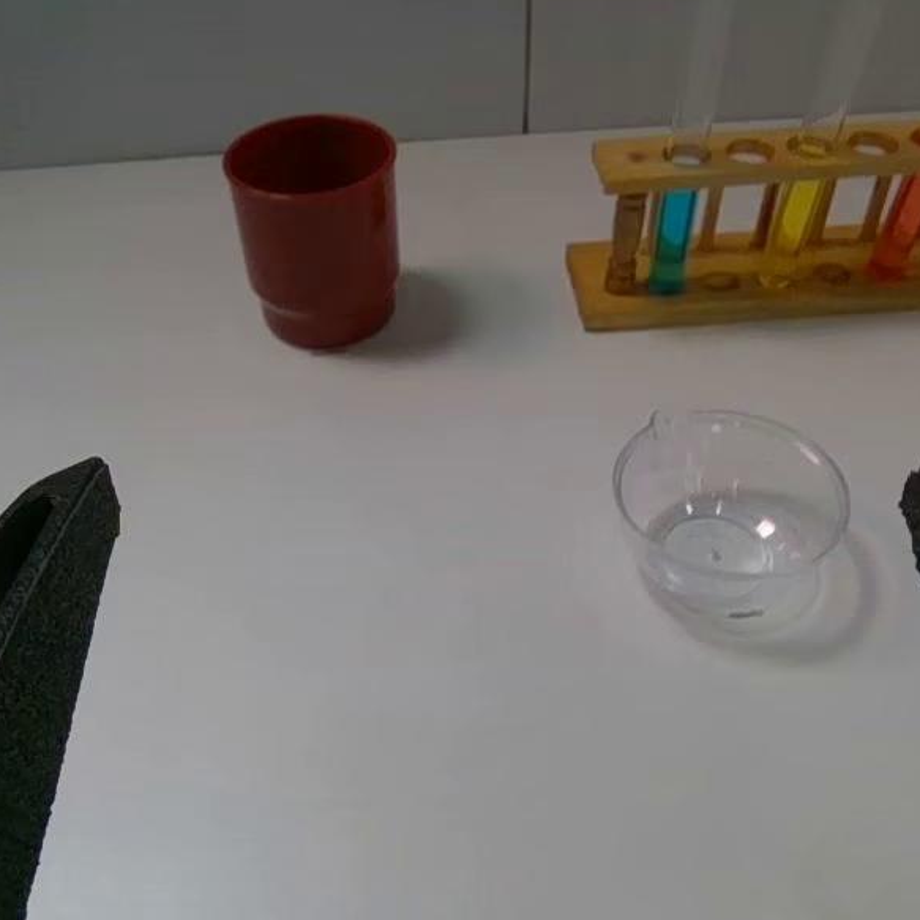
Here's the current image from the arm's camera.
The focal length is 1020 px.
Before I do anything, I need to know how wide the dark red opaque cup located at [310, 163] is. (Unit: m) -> 0.073 m
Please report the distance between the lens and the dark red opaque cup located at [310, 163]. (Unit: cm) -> 51.5 cm
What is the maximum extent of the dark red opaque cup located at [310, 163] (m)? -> 0.114 m
